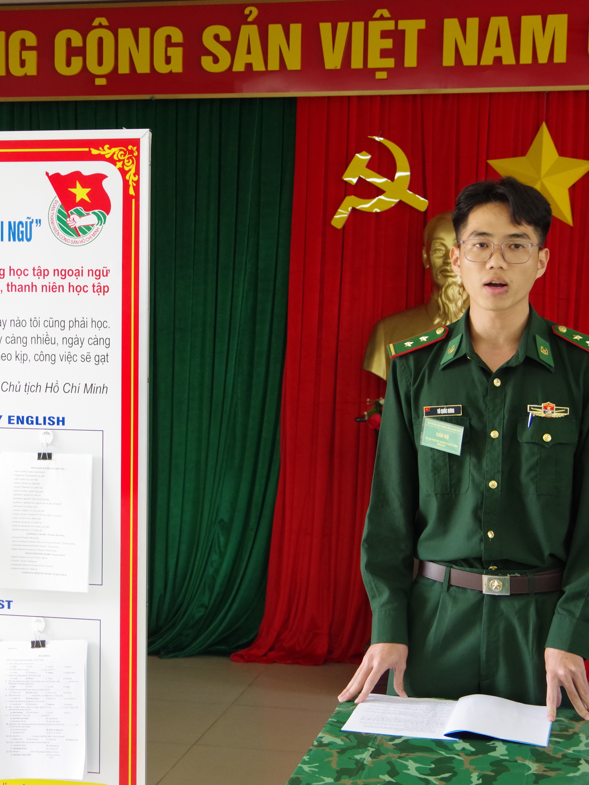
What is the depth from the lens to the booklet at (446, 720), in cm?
328.8
